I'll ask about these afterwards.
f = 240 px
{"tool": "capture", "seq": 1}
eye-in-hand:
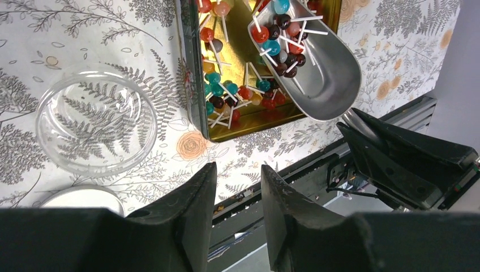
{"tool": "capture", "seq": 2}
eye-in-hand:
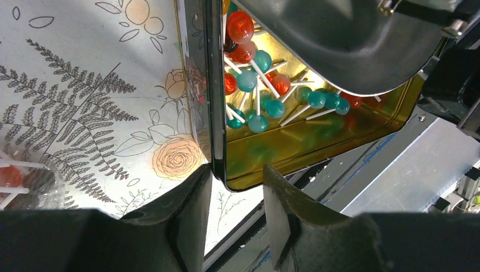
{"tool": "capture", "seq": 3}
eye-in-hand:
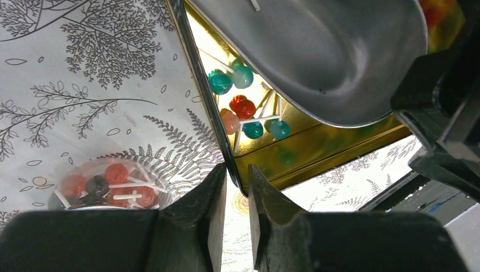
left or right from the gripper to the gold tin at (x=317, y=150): right
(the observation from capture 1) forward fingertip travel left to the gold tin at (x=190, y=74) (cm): 12.3
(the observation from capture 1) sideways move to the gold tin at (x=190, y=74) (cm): left 4.8
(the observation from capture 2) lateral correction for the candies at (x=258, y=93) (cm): right 1.4
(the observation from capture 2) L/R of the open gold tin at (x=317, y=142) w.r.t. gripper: right
